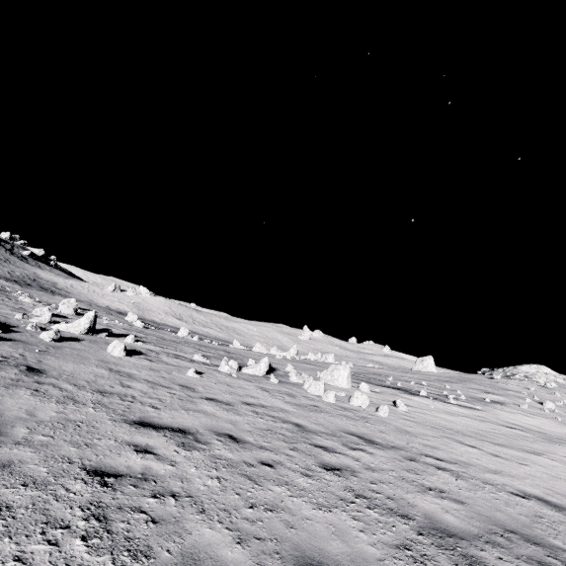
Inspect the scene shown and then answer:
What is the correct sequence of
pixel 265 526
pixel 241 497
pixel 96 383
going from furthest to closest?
pixel 96 383 > pixel 241 497 > pixel 265 526

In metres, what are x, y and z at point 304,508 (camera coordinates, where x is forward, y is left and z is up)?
(4.73, -0.33, -3.43)

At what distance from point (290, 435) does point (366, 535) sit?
364cm

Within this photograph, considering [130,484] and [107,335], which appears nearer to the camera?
[130,484]

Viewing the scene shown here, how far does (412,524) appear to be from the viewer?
4978 millimetres

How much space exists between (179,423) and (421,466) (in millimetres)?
5861

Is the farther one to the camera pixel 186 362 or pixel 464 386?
pixel 464 386

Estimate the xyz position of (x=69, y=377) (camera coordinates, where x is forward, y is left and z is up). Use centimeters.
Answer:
(852, 579, -261)

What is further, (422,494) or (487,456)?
(487,456)

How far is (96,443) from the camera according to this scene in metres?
5.25

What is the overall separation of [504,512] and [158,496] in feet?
21.5

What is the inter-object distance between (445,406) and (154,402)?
15.2 m

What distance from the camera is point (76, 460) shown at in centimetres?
457

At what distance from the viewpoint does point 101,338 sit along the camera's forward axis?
17.5 m

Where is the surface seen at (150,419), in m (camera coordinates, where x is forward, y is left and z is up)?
(6.89, 2.91, -3.02)

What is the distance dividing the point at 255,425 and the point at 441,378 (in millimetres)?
25398

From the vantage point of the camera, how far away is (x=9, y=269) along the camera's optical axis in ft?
202

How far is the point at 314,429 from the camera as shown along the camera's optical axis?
8777 millimetres

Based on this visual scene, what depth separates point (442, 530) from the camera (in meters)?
4.97

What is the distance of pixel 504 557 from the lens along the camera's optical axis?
4.62 meters

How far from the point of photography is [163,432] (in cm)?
635

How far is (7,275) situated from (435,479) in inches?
2655

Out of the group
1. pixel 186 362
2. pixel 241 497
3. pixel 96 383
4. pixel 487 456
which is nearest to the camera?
pixel 241 497
